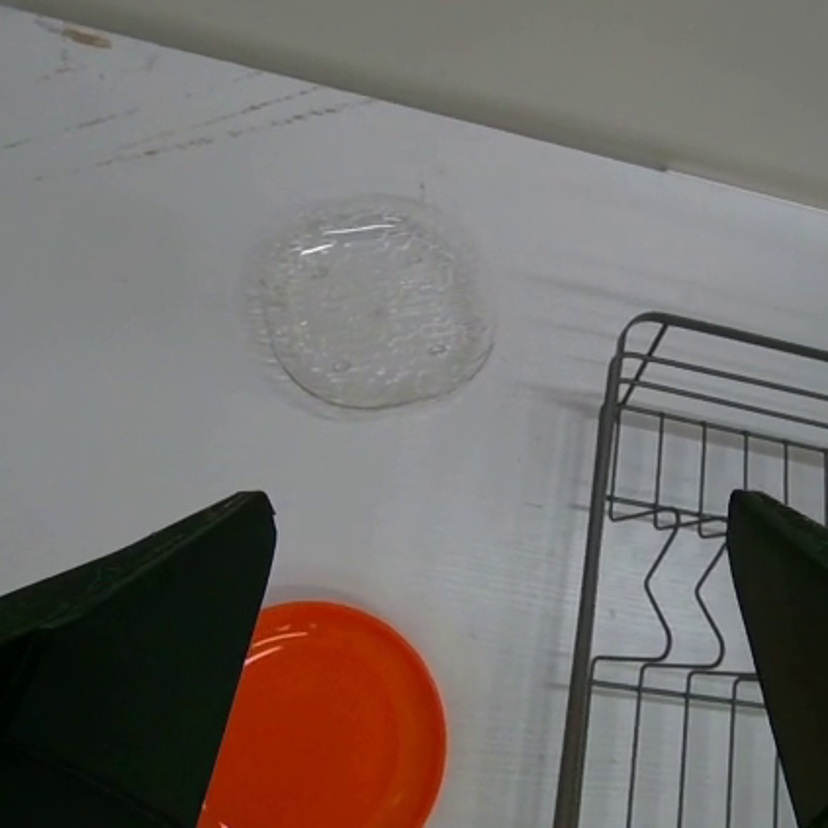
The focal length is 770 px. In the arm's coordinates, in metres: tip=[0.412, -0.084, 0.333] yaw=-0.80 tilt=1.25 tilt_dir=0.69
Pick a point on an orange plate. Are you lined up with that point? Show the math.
Orange plate: at (329, 766)
Spot straight below the gripper: (381, 636)
Gap right in the image ≈ -0.023 m
Gap up in the image ≈ -0.068 m
Image right, in the arm's axes = (cos(yaw), sin(yaw)) = (cos(-0.80), sin(-0.80)) = (0.697, -0.717)
Image up, in the arm's axes = (-sin(yaw), cos(yaw)) = (0.717, 0.697)
Move = gap right × image right + gap up × image up = -0.023 × (0.697, -0.717) + (-0.068) × (0.717, 0.697) = (-0.065, -0.031) m
New position = tip + move = (0.412, -0.084) + (-0.065, -0.031) = (0.347, -0.115) m
Length of the move = √((-0.065)² + (-0.031)²) = 0.072 m
Lined up (within 0.02 m)? 0.072 ≥ 0.02, so no
